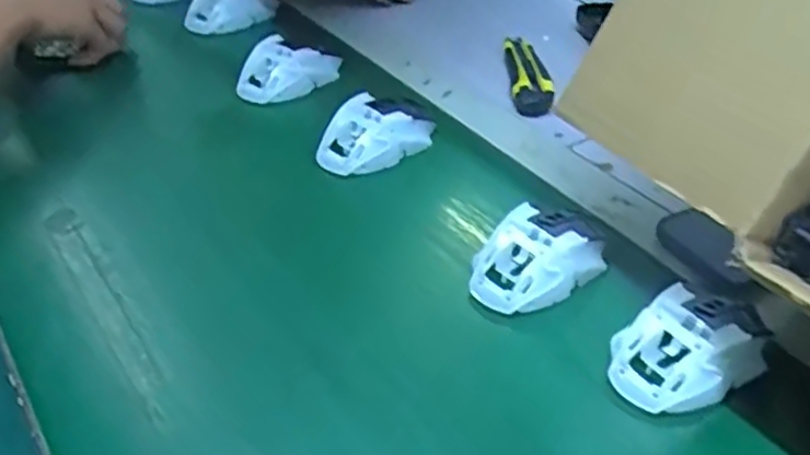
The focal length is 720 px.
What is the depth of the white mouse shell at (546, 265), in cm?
50.3
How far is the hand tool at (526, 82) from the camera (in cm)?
73.5
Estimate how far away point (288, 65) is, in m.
0.699
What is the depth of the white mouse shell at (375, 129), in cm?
62.0
